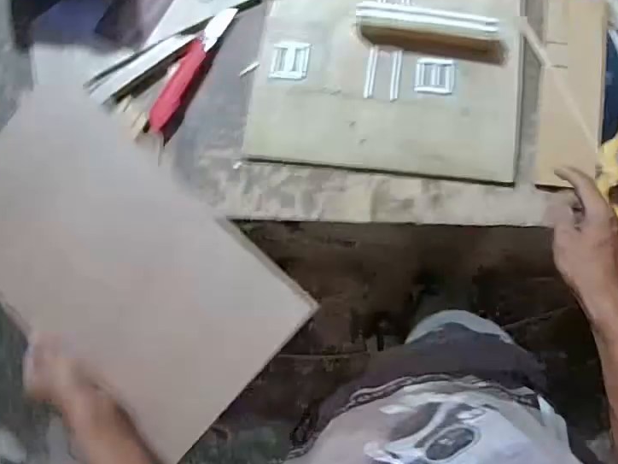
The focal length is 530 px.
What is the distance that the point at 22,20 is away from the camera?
0.719 meters

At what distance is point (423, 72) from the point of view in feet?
2.011

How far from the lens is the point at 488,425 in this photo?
0.320 metres

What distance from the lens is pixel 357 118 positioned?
62.2cm

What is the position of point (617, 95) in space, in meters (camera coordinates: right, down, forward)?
(0.381, -0.170, 0.557)

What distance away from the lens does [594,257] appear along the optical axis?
16.72 inches

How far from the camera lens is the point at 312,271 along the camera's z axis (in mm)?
1334

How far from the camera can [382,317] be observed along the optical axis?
1.386m

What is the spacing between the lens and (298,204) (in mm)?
635

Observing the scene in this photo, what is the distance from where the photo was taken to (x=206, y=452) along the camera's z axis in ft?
4.796
